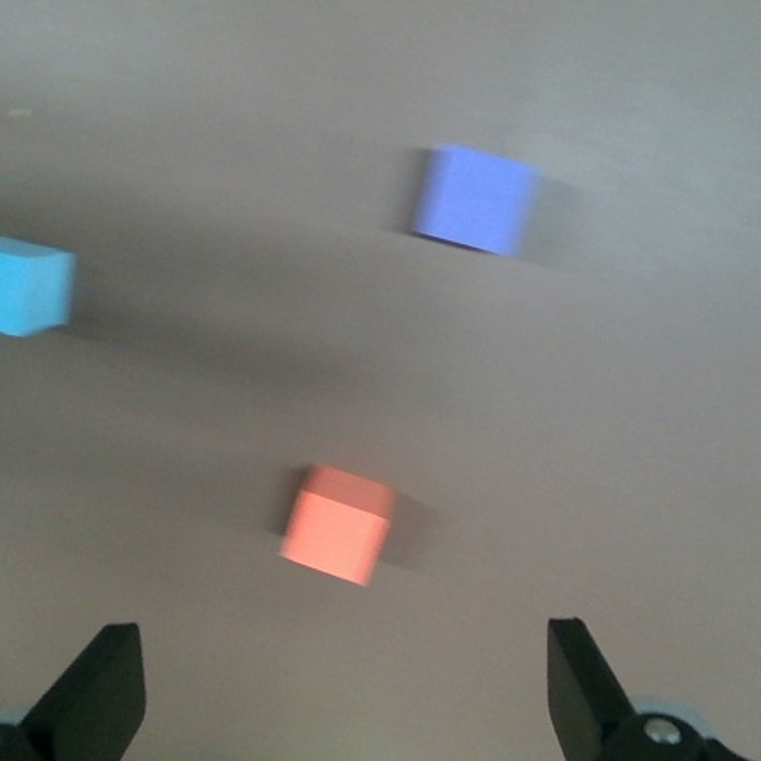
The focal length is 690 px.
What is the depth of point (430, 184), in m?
0.509
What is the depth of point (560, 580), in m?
0.585
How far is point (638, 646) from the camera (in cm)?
59.5
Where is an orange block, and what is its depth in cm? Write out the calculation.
Pixel: (341, 514)
Edge pixels: (322, 571), (355, 475)
Apparent size = √((355 − 322)² + (571 − 475)²) = 102 px
Real size ≈ 8.0 cm
Distance from the camera = focal length × real size ÷ apparent size = 690 × 8.0 ÷ 102 = 54.1 cm
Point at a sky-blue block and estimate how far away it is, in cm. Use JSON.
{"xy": [8, 286], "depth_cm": 50.0}
